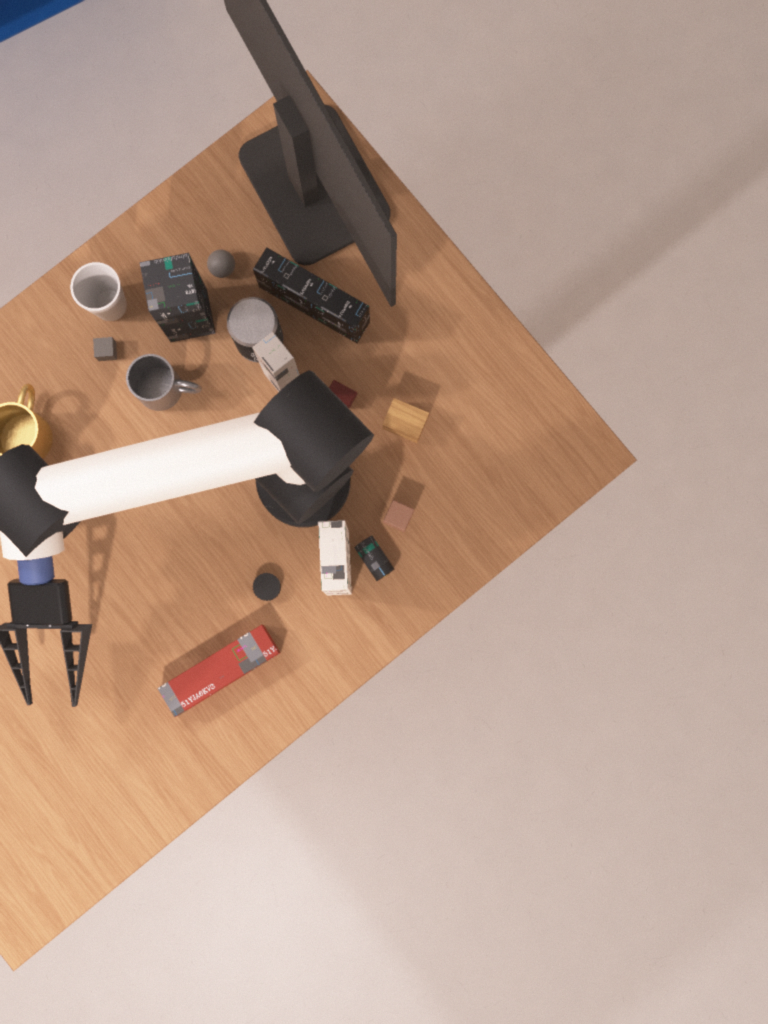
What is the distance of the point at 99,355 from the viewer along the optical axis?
6.380ft

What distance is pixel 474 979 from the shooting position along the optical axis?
8.662 ft

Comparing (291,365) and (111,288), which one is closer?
(291,365)

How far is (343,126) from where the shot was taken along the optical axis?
2001 mm

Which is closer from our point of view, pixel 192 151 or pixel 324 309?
pixel 324 309

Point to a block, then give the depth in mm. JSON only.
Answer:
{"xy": [405, 420], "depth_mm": 1924}

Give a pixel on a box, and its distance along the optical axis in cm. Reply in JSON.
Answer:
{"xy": [335, 558], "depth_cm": 177.0}

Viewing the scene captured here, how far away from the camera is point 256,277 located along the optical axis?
192.7cm

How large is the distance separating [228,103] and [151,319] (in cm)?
105.4

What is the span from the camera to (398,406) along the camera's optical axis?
1926 mm

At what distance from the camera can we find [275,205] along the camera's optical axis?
6.522 ft

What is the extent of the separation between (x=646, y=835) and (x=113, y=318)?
1.53 metres

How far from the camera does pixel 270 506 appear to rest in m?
1.91

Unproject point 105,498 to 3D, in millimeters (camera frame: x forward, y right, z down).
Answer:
(1694, -366, -18)

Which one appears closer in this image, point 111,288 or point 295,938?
point 111,288

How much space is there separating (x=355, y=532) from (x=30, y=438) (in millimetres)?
514

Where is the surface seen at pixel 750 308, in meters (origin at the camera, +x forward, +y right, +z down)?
(2.788, 0.793, -0.440)

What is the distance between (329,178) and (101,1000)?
1767mm

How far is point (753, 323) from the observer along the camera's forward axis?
2.79 meters
